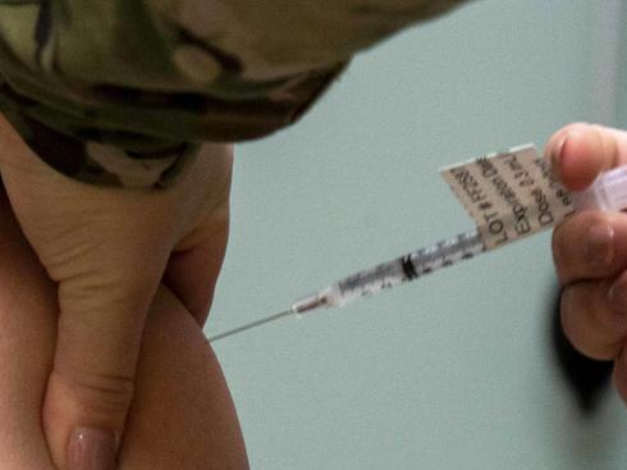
### Please tell me the depth of the syringe barrel at column 407, row 267 as seen from the camera. Tell me briefly.
Roughly 17.5 inches from the viewpoint.

### Less than 5 inches from the camera: is that where the surface at column 76, row 5 is? Return a boolean.
false

### is the surface at column 280, row 191 behind the syringe at column 474, row 243 depth-wise
Return a boolean.
true

### Depth reading at the syringe needle at column 252, row 324? Tell me briefly.
I'd estimate 19.1 inches.

### What's the distance from my viewpoint to the surface at column 296, row 365? Tell me briefly.
That's 24.3 inches.

### Range to the surface at column 504, row 267? Tell me briefly.
Maybe 26.1 inches.

